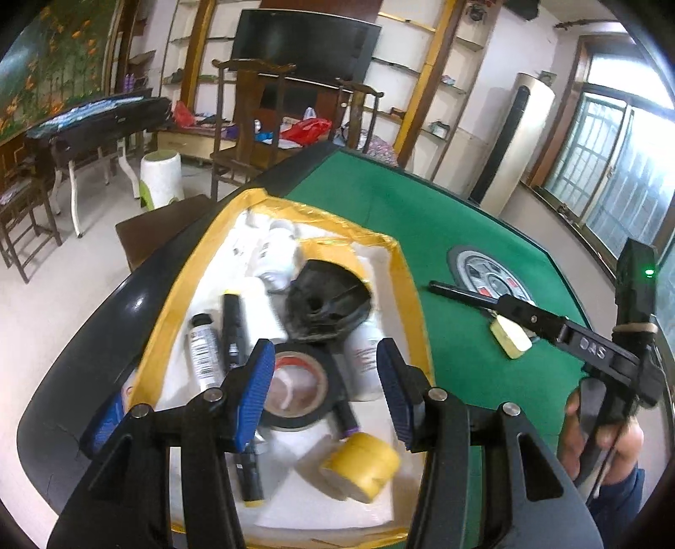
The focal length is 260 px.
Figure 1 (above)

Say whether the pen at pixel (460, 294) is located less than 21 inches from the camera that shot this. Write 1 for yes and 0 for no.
1
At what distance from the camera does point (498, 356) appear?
Approximately 10 inches.
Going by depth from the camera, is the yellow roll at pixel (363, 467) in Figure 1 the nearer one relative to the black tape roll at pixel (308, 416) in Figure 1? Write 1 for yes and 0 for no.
1
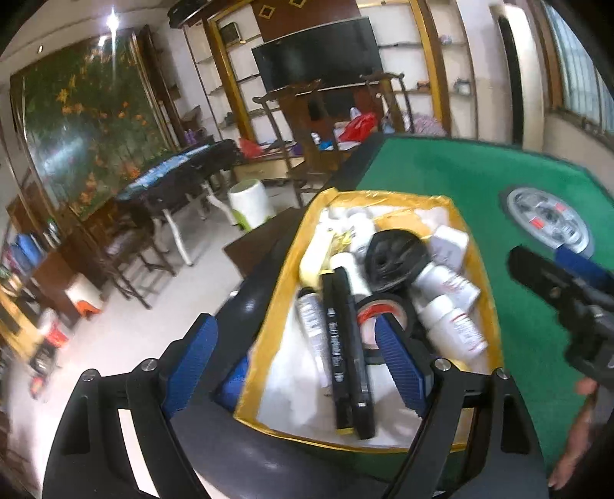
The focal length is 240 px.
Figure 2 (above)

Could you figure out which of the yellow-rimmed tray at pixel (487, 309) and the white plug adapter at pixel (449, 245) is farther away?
The white plug adapter.
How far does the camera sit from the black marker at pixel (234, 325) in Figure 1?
Approximately 6 inches.
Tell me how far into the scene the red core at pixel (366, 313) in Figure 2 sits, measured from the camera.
Approximately 7 inches.
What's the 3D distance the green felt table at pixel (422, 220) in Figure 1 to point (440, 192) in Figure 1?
Approximately 11 inches.
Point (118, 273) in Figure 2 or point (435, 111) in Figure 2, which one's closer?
Point (118, 273) in Figure 2.
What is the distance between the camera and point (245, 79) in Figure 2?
Approximately 83 inches.
